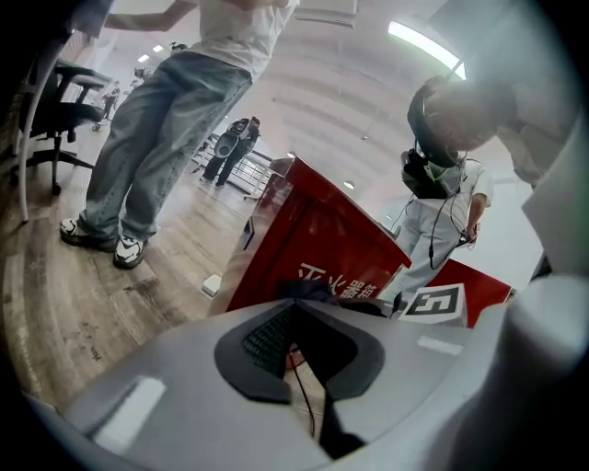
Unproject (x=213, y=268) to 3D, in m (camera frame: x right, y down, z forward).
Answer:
(-0.408, 0.180, 0.648)

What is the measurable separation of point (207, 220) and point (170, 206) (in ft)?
1.036

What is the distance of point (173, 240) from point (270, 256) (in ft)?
2.536

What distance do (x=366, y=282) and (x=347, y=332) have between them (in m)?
0.224

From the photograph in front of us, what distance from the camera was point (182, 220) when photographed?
0.826 metres

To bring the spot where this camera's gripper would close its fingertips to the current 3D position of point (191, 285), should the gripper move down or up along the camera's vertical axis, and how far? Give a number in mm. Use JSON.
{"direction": "down", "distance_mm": 164}

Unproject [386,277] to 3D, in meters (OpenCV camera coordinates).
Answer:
(0.209, 0.099, 0.269)

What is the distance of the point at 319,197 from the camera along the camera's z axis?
13.9 centimetres

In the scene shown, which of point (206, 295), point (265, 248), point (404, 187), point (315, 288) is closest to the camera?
point (265, 248)

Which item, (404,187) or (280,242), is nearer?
(280,242)

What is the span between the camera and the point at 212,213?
3.928 ft

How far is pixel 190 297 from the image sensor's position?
434mm

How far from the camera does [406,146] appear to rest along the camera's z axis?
2.744 meters

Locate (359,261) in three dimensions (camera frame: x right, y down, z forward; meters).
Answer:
(0.107, 0.046, 0.211)

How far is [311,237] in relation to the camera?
166 mm

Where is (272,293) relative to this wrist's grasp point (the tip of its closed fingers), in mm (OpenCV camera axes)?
(-36, 31, 72)

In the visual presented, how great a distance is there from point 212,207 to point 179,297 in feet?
3.730

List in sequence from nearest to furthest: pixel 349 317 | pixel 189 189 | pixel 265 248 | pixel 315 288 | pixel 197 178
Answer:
1. pixel 349 317
2. pixel 265 248
3. pixel 315 288
4. pixel 189 189
5. pixel 197 178

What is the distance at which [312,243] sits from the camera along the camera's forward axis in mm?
169

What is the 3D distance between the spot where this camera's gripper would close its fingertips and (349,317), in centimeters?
4.4

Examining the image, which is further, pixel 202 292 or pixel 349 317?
pixel 202 292

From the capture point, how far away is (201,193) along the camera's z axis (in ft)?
4.847

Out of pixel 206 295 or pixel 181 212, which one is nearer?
pixel 206 295

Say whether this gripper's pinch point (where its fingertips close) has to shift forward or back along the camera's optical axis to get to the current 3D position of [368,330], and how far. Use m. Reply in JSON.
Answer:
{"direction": "back", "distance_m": 0.051}

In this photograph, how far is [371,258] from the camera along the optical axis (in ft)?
0.717

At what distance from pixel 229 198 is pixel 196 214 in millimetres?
1085

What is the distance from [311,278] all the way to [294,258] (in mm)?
48
